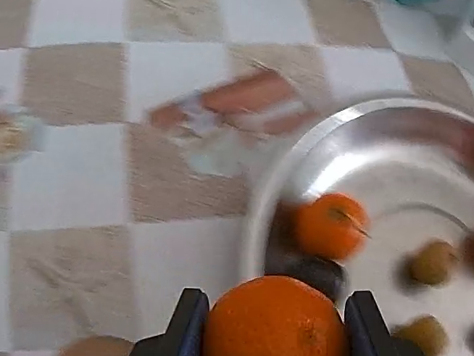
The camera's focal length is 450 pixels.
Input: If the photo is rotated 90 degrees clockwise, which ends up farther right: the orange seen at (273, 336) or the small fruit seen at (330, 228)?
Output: the small fruit
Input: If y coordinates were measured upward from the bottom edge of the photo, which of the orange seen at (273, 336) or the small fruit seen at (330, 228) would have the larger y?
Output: the small fruit
